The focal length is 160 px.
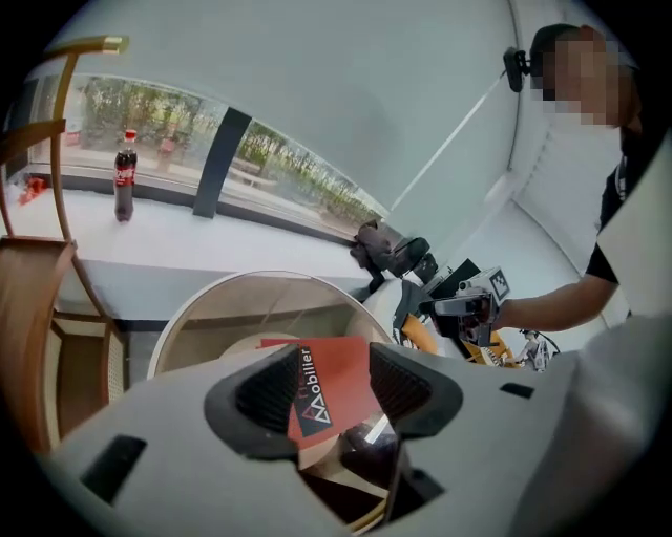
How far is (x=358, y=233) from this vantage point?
106.0cm

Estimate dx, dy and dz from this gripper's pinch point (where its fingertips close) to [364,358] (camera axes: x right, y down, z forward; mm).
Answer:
(51, 141, 201)

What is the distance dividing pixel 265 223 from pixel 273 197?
0.140 metres

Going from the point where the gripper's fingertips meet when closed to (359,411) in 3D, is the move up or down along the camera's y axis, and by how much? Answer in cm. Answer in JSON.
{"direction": "down", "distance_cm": 19.6}

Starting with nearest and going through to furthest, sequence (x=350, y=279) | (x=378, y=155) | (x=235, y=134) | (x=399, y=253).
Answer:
1. (x=235, y=134)
2. (x=378, y=155)
3. (x=350, y=279)
4. (x=399, y=253)

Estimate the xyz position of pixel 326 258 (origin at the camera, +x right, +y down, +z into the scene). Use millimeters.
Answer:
(-58, -49, 802)

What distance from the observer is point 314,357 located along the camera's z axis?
25.4 centimetres

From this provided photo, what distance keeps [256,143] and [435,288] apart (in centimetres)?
251.0

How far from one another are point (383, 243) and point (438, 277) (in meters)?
2.278

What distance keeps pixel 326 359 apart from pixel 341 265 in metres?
0.613

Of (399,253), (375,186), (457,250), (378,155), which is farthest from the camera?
(457,250)

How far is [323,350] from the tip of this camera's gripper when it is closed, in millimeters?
196

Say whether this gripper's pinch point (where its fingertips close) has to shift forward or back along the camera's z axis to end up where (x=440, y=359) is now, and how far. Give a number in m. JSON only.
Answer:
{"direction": "back", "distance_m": 0.039}

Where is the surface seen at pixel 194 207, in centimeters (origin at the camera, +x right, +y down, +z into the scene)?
(-48.0, -20.6, 40.6)

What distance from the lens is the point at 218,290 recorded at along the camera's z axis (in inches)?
10.63

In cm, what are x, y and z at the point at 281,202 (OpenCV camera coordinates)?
(-27.4, -32.3, 72.5)

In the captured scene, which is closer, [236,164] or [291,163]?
[236,164]

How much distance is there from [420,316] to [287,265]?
113.6 centimetres

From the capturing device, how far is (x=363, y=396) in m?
0.241

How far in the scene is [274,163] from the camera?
0.561m

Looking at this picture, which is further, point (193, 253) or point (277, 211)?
point (277, 211)

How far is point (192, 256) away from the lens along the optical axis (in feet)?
1.113

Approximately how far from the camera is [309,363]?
24.0 centimetres

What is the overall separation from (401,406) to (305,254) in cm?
67.6

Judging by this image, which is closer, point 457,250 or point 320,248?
point 320,248

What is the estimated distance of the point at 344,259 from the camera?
36.42 inches

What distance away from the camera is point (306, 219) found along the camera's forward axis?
830 millimetres
